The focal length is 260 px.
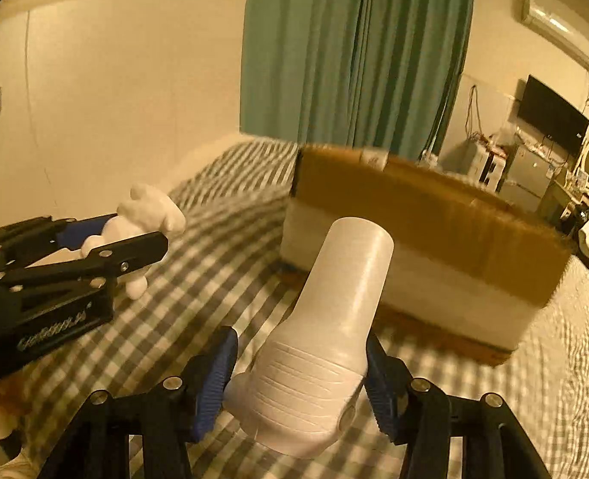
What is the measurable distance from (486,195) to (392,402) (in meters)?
0.301

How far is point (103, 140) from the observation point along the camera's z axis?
0.461m

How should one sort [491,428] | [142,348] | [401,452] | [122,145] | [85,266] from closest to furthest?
[491,428], [85,266], [401,452], [142,348], [122,145]

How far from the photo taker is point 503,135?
5.206 feet

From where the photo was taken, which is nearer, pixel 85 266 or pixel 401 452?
pixel 85 266

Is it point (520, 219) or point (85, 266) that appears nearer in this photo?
point (85, 266)

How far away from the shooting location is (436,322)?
157 millimetres

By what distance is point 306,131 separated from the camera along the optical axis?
167.8 centimetres

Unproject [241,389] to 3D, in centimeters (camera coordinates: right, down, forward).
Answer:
(-1.9, 5.2, 8.1)

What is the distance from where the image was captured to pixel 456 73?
5.267 ft

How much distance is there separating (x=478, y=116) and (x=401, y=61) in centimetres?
80.1

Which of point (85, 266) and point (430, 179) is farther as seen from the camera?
point (430, 179)

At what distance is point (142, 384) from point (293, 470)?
106mm

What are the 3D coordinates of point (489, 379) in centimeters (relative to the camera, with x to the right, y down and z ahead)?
(13.9, 9.5, 12.9)

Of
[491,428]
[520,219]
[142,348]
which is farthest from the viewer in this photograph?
[520,219]

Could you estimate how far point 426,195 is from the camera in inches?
5.26

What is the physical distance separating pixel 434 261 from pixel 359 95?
7.999 ft

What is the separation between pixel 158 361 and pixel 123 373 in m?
0.028

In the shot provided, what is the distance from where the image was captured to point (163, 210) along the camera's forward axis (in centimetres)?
13.8

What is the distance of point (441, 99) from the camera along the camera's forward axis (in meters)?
1.832

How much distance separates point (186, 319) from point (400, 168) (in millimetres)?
283

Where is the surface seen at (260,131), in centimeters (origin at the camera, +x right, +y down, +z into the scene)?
(-16.2, -52.6, 120.8)

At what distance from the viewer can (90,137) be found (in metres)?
0.420
